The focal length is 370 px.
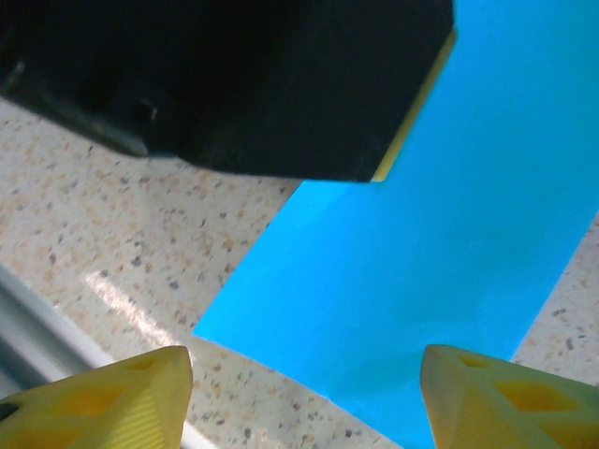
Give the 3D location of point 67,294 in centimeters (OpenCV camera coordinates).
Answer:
(-8.6, 2.4, 13.3)

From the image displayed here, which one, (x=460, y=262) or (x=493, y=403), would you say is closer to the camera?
(x=493, y=403)

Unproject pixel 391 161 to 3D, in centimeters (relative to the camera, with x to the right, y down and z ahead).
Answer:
(1.8, -1.3, 7.4)

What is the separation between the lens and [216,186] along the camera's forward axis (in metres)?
0.138

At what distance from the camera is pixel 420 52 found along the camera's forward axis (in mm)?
66

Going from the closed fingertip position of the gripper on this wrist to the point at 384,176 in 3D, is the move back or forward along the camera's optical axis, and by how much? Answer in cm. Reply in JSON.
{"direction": "back", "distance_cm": 1.9}

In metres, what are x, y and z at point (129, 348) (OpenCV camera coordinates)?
(-0.062, 0.043, 0.131)

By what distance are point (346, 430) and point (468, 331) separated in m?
0.056

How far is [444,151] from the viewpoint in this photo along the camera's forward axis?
136 mm

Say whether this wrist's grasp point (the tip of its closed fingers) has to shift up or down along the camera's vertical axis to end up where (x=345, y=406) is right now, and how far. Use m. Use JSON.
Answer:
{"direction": "down", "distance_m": 0.028}

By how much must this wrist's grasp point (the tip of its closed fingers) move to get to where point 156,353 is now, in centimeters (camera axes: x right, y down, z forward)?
(-3.5, -0.5, -0.7)

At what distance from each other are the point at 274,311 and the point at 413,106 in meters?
0.087

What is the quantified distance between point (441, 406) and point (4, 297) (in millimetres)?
153

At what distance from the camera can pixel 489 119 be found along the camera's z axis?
0.137m

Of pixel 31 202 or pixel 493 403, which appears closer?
pixel 493 403

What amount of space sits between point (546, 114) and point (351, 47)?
12.0cm

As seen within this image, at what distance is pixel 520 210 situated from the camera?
135 millimetres

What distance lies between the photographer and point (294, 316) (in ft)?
0.433

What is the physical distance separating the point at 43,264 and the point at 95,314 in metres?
0.028

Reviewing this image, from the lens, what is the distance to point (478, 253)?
0.439ft

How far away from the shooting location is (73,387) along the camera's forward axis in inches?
2.81

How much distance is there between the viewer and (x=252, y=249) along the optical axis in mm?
135

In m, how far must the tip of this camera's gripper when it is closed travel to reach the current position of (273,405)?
0.045

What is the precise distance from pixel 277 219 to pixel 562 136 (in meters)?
0.112
